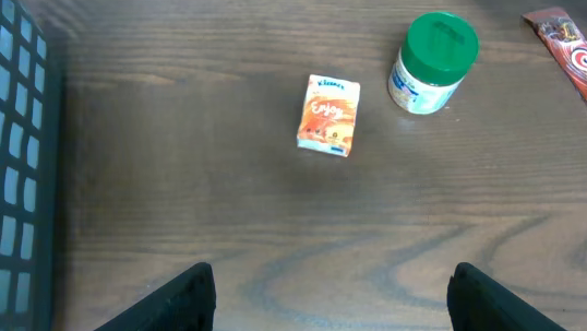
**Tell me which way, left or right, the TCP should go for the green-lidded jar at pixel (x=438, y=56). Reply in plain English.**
To bring the tool in line with the green-lidded jar at pixel (x=438, y=56), nudge it right.

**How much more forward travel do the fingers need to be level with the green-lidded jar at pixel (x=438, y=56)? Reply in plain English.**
The gripper's remaining advance to be level with the green-lidded jar at pixel (x=438, y=56) is 9.7 inches.

